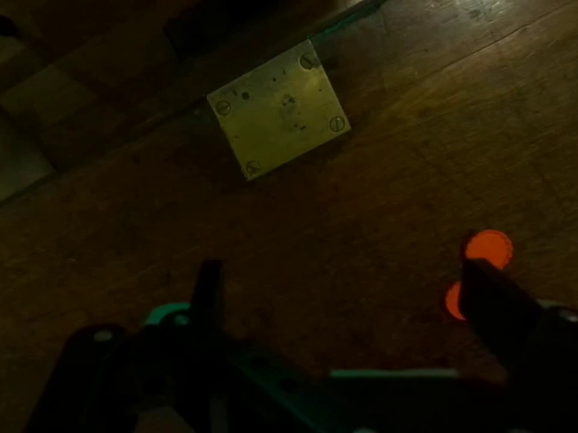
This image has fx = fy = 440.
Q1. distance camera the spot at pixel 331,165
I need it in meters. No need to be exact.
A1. 0.31 meters

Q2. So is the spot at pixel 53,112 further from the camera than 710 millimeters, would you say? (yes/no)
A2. yes

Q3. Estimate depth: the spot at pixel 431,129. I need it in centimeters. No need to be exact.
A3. 31 centimeters

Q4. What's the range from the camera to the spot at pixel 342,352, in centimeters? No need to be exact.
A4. 34 centimeters

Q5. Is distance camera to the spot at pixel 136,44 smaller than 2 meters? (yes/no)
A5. yes

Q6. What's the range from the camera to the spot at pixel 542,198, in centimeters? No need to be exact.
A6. 32 centimeters

